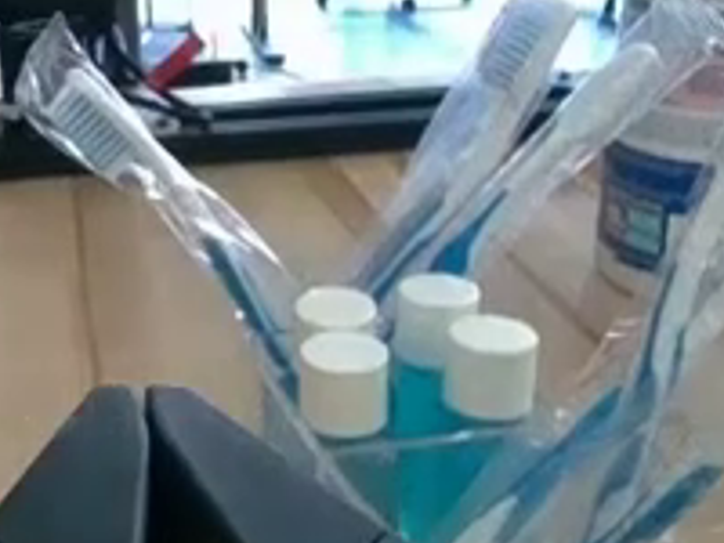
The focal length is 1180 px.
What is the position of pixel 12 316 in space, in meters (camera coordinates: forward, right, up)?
(0.539, -0.164, -0.022)

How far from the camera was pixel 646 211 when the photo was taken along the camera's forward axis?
1.833 ft

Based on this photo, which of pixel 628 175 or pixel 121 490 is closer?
pixel 121 490

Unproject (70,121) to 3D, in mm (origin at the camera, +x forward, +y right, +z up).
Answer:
(306, -77, 40)

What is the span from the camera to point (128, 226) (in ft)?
2.125

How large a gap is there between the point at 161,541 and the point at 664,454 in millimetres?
191

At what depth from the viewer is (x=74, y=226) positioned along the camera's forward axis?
64.5cm

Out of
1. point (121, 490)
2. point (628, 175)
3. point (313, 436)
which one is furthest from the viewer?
point (628, 175)

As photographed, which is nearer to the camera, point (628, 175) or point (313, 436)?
point (313, 436)

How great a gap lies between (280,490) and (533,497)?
204mm

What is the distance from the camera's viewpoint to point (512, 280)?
1.938 ft

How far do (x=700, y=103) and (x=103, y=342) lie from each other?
0.268 metres

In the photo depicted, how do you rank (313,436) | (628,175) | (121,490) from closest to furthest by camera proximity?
(121,490) < (313,436) < (628,175)

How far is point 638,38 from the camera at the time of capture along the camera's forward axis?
359 mm

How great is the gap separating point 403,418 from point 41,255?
1.140ft

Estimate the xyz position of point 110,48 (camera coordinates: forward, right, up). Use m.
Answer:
(0.732, -0.159, 0.142)

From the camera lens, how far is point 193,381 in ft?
1.620

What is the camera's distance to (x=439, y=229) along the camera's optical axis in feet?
1.177

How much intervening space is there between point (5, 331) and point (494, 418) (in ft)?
0.965

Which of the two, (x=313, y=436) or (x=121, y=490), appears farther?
(x=313, y=436)

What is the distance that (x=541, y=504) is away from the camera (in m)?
0.279

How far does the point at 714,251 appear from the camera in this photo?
261 millimetres

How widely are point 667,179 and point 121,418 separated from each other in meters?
0.477
